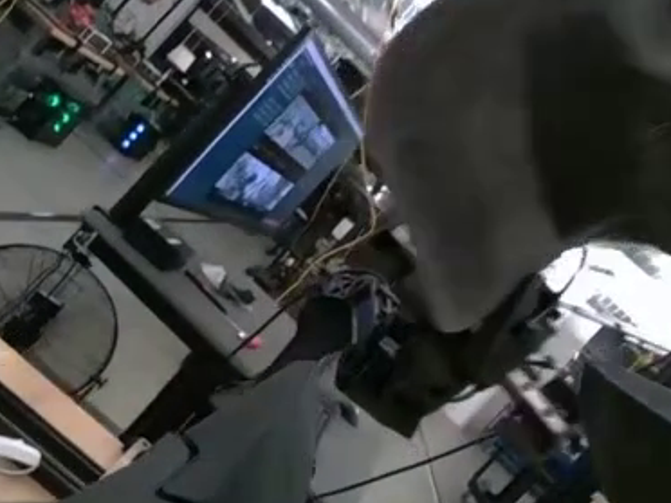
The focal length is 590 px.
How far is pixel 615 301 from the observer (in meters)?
4.35

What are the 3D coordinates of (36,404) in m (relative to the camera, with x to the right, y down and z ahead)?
(-0.396, 0.206, 0.809)

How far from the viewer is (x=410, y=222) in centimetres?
24.1

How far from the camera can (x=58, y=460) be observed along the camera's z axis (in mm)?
745

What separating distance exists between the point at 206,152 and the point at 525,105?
98.1 centimetres

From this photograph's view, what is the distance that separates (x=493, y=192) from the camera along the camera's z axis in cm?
23.9

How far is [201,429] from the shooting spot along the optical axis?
0.254 feet

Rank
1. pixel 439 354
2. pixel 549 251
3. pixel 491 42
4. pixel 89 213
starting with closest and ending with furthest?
1. pixel 491 42
2. pixel 549 251
3. pixel 439 354
4. pixel 89 213

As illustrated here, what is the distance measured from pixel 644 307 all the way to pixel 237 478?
4.82m

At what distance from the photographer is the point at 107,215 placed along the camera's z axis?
1232 mm

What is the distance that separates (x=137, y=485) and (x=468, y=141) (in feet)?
0.65

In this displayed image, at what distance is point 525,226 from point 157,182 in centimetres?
100.5

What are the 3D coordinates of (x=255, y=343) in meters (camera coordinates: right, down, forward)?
(-0.163, 0.191, 1.223)

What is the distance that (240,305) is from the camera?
1.40 metres

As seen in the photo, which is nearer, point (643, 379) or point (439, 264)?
point (643, 379)

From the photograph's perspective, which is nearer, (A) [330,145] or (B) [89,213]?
(B) [89,213]

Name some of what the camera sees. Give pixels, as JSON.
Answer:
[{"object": "raised hat", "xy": [587, 128]}]

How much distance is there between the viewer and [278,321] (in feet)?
4.91
